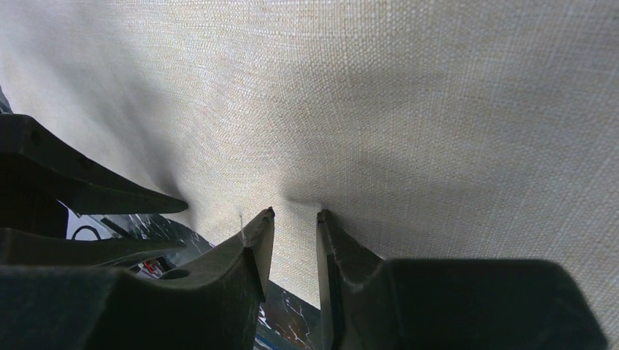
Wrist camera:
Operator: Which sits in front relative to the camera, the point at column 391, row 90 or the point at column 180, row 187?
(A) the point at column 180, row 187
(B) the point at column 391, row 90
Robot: (B) the point at column 391, row 90
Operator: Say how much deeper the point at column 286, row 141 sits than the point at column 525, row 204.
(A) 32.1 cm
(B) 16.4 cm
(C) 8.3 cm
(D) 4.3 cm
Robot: (D) 4.3 cm
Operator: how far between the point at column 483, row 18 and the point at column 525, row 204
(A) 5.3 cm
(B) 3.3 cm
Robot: (A) 5.3 cm
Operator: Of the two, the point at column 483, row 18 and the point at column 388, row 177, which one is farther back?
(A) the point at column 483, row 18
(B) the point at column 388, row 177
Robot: (B) the point at column 388, row 177
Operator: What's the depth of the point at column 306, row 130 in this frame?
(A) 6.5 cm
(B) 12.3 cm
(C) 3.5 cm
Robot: (B) 12.3 cm
